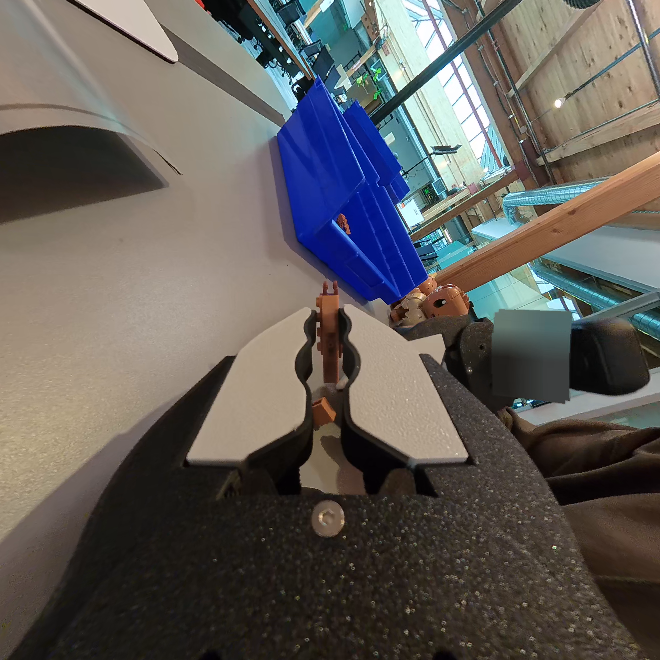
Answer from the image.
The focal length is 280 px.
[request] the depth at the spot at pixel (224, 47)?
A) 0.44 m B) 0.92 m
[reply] A
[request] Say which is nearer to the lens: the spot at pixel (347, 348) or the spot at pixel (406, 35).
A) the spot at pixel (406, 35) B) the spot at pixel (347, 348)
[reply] B
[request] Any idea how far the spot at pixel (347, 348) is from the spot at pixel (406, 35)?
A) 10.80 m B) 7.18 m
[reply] B
